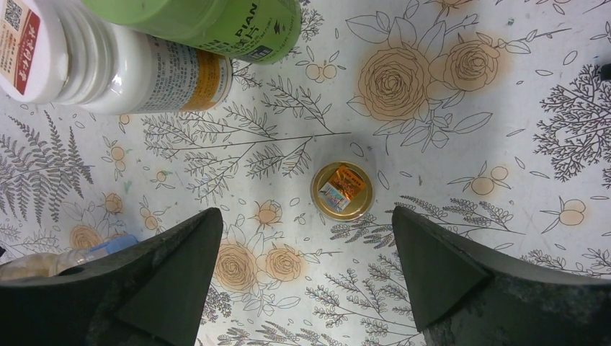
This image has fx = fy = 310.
Q: What distance separates the surface at column 445, row 127 from the camera? [millimeters]
A: 176
Q: What's the as-the-crow-flies distance from the surface at column 70, row 233 to the surface at column 452, row 56? [millimeters]
A: 336
Q: Roughly how far is the surface at column 445, row 127 from the surface at column 571, row 182 in the actual scene? [millimeters]
A: 71
Q: How far away from the viewer does the surface at column 452, row 56 sit? [millimeters]
A: 168
Q: Would you say the surface at column 111, row 311 or the surface at column 70, row 233 is farther from the camera?
A: surface at column 70, row 233
